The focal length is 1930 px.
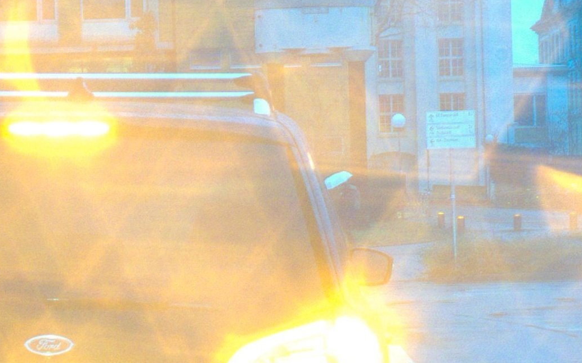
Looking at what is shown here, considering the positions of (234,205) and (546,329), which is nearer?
(234,205)

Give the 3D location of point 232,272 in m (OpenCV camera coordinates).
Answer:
(-0.15, 0.22, 4.75)

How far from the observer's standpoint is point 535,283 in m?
12.7

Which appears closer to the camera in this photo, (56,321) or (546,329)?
(56,321)

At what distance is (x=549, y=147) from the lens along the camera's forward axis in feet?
41.9

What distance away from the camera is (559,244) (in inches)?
499

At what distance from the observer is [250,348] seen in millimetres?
4763

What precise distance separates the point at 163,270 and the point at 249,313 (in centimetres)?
24

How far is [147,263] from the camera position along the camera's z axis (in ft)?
15.6

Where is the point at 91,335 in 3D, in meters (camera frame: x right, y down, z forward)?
(-0.49, 0.38, 4.71)

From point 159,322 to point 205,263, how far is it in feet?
0.62

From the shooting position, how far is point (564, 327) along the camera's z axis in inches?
495

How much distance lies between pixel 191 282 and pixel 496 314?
813 centimetres

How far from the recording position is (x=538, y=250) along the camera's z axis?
1265 cm

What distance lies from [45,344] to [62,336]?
71 millimetres

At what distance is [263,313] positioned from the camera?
15.7 ft

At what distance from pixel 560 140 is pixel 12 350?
8.32 m

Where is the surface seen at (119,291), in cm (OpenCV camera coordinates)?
(-43, 27, 476)

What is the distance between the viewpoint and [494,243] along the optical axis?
12780 mm

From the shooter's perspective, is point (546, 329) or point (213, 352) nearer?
point (213, 352)

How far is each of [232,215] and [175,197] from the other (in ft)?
0.51
